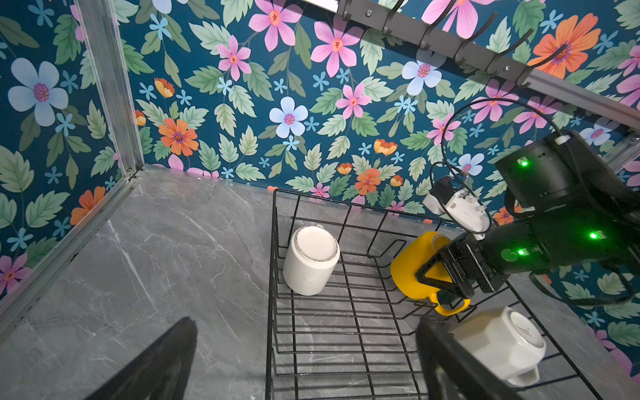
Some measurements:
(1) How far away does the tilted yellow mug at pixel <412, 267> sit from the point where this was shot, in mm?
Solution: From the lens, the tilted yellow mug at pixel <412, 267> is about 357mm away.
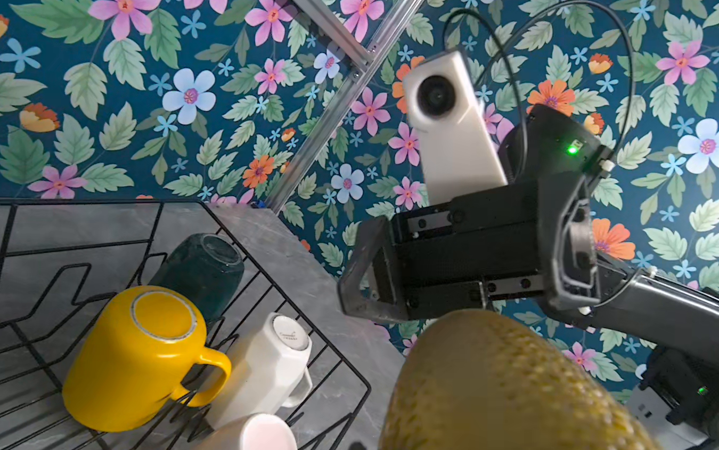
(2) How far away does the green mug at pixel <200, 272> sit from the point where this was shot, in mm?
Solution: From the lens, the green mug at pixel <200, 272> is about 375mm away.
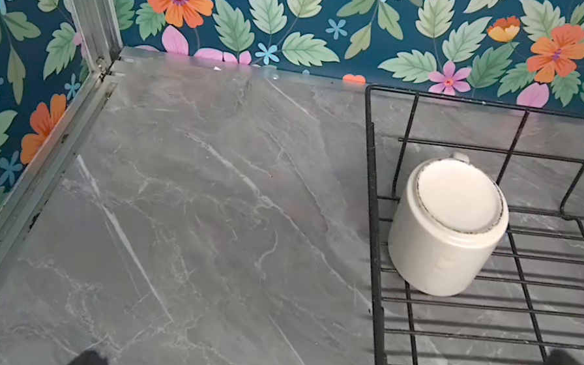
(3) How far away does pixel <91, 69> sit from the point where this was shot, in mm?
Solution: From the lens, pixel <91, 69> is about 575mm away.
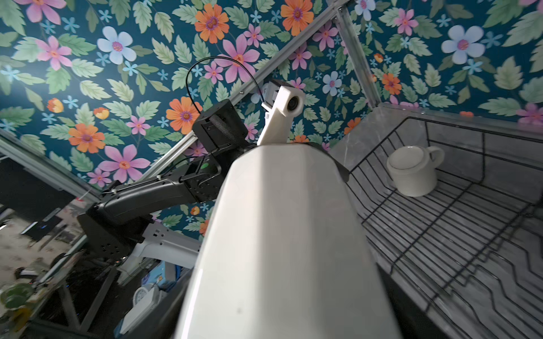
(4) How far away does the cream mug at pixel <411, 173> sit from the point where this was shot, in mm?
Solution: From the lens, the cream mug at pixel <411, 173> is about 401mm away.
